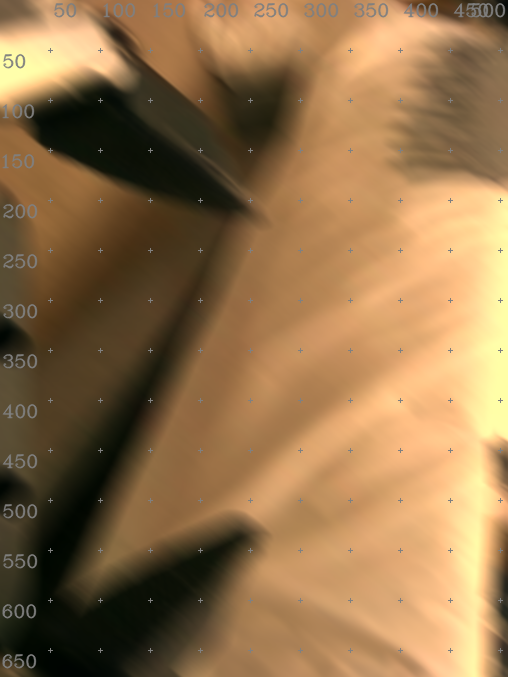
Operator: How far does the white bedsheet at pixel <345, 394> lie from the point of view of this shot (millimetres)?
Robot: 353
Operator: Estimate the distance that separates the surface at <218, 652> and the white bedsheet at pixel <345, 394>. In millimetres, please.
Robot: 220
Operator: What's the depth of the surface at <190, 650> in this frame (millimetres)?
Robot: 81
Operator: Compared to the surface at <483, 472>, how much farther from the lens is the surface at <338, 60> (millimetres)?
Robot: 380
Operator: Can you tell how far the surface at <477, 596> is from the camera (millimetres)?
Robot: 291
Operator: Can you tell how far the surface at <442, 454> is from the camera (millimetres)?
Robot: 334
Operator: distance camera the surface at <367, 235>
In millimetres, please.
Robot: 448
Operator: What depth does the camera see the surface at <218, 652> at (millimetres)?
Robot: 254
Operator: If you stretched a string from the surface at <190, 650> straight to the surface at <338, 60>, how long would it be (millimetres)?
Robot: 925
